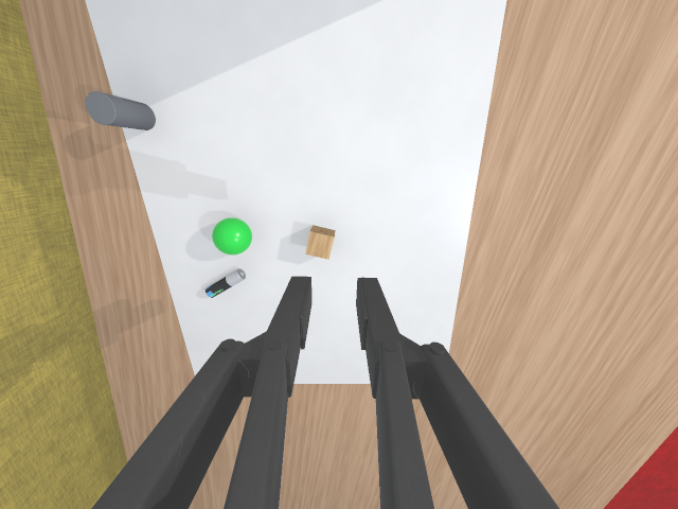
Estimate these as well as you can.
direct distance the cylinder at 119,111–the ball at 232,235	13 cm
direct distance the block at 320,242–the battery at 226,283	13 cm
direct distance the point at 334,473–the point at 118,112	58 cm
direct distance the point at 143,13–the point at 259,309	31 cm
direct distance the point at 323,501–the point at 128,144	64 cm
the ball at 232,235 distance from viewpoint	26 cm
